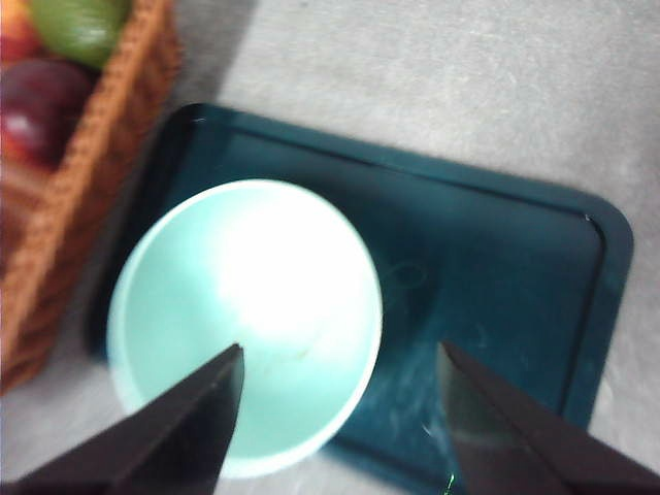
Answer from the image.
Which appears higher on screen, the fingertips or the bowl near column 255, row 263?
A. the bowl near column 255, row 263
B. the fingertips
A
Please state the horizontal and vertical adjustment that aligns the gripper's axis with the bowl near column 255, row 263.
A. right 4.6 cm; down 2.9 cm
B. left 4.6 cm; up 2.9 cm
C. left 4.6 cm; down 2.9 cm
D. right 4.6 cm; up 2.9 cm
C
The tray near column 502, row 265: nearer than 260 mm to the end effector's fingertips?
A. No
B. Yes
B
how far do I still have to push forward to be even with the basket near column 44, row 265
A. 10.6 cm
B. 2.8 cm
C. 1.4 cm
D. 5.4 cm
A
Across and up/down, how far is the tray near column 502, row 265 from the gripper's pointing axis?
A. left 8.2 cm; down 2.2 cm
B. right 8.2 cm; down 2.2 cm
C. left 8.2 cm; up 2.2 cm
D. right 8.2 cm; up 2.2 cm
B
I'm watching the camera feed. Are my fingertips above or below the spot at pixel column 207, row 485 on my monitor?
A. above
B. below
A
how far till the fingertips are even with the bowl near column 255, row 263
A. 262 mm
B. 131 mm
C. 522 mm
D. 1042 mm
B
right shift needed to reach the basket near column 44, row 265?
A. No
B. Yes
A
